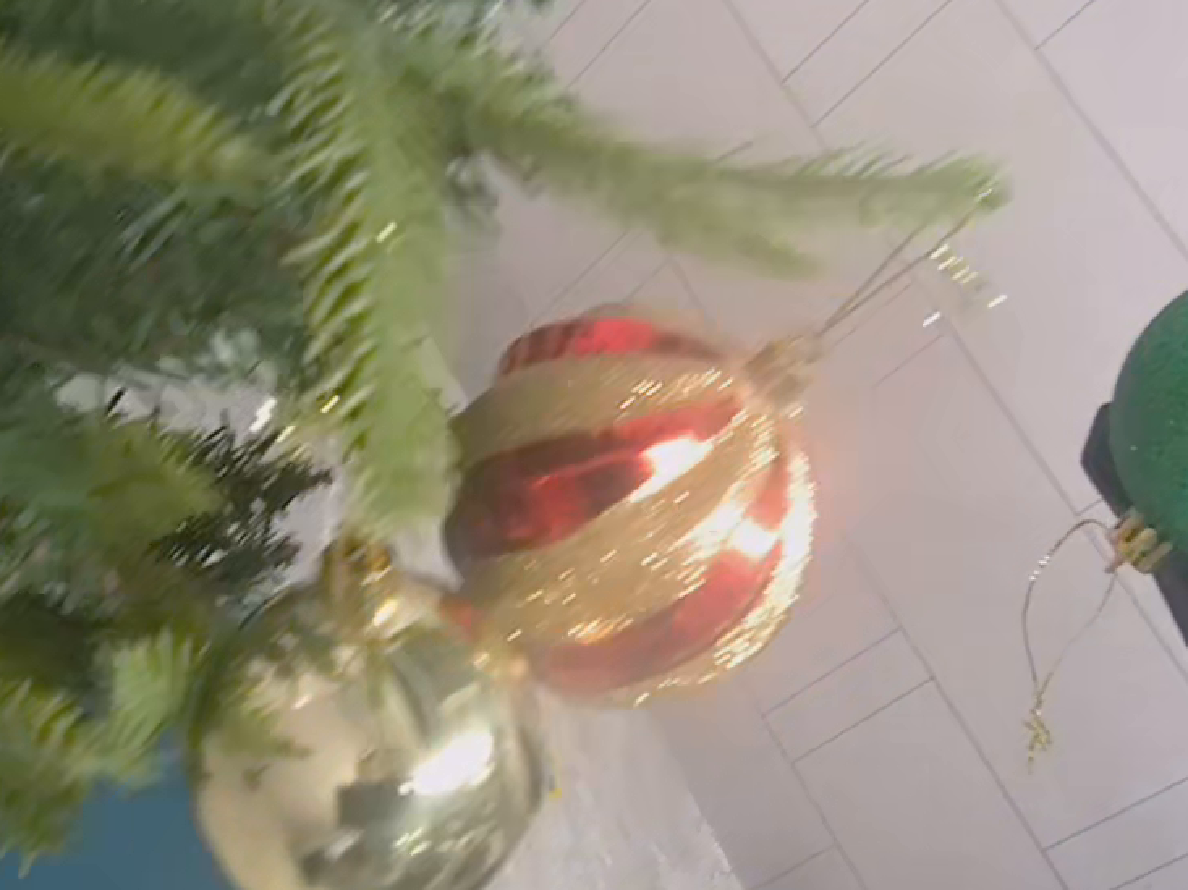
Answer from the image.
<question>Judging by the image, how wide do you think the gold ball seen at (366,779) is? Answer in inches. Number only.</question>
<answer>2.0</answer>
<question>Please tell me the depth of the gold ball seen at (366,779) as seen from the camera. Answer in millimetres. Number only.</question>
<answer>159</answer>
